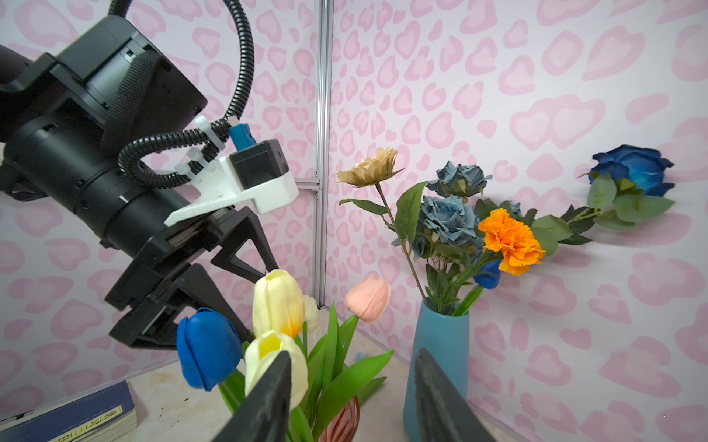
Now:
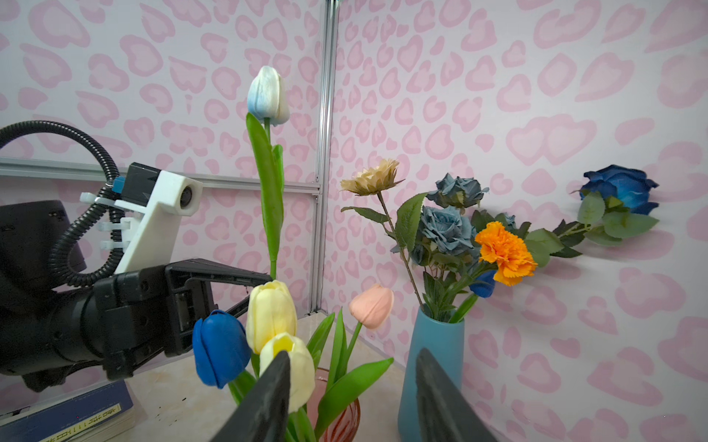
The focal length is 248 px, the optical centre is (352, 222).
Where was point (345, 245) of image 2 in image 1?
[346, 240]
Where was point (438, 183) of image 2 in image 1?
[439, 172]
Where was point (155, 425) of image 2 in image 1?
[157, 426]
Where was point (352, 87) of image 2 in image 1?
[349, 78]
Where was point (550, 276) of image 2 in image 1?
[559, 265]
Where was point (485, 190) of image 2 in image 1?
[488, 177]
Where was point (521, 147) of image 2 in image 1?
[526, 131]
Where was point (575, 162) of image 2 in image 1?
[583, 145]
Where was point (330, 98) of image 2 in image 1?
[327, 90]
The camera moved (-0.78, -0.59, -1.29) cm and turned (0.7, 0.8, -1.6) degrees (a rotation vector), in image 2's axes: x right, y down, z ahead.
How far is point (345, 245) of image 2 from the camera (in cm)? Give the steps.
Same point in image 1: (346, 240)
Lens distortion: small
Corrected for the turn = (346, 240) rotated by (-0.7, -0.8, 1.6) degrees = (342, 243)
Shift in x = 342 − 345 = -3 px, too small to triangulate
Depth ≈ 79.2 cm
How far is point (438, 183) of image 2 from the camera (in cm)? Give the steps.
Same point in image 1: (439, 172)
Lens distortion: small
Corrected for the turn = (439, 172) rotated by (-0.7, -0.8, 1.6) degrees = (436, 178)
Shift in y = 178 − 183 = -5 px, too small to triangulate
Depth ≈ 42.3 cm
